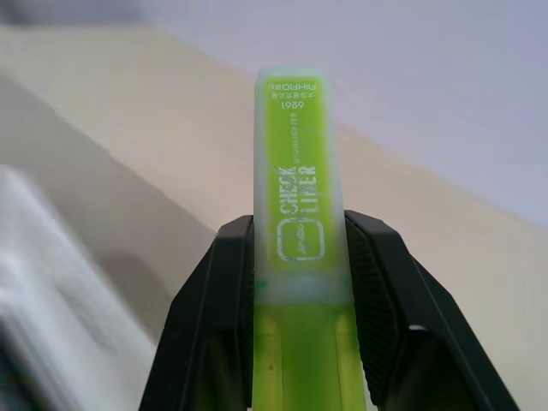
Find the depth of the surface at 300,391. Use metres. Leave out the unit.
0.074
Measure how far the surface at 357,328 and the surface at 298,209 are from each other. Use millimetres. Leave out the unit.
32
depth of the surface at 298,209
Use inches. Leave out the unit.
3.5
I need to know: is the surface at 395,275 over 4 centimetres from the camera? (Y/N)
Y.
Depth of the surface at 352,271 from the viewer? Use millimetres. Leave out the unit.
81
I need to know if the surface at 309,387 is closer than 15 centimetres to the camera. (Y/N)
Y.
